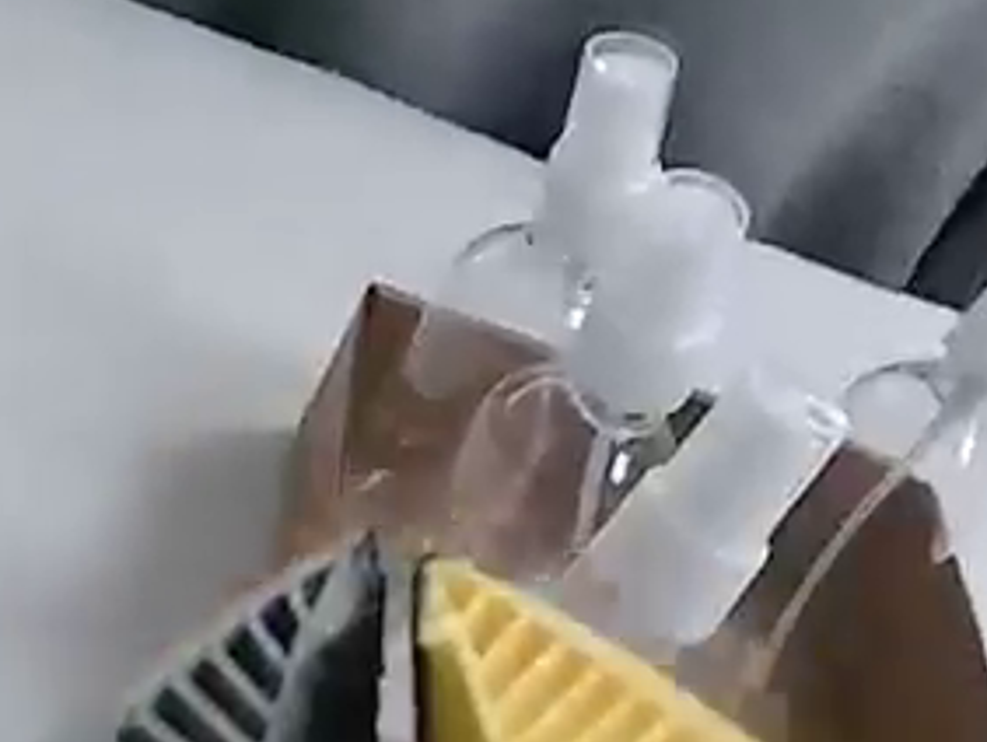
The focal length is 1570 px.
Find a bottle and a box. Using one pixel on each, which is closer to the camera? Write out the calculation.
Bottle: at (684, 551), depth: about 23.1 cm
Box: at (894, 719), depth: about 38.0 cm
Compare the depths: 23.1 < 38.0
Answer: bottle
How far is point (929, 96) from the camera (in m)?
0.590
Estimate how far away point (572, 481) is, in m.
0.297
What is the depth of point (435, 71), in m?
0.545
